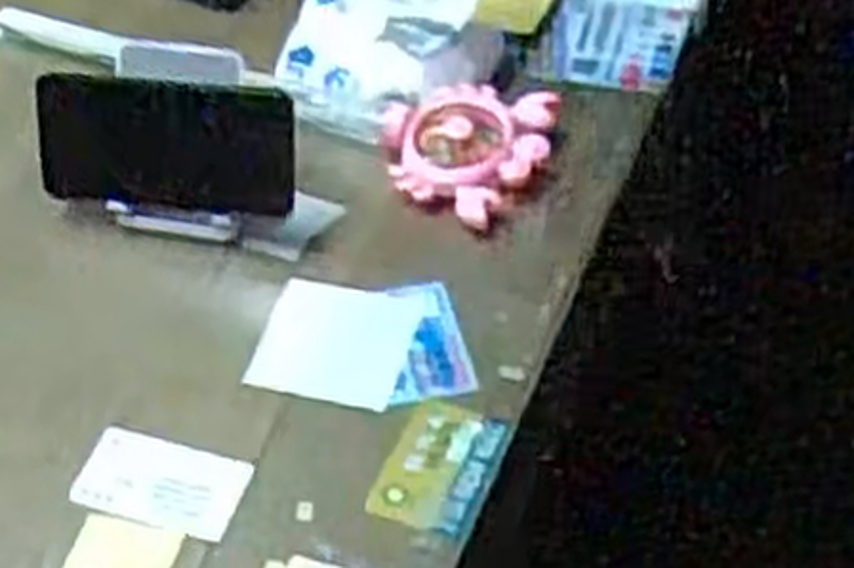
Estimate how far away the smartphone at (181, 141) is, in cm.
91.7
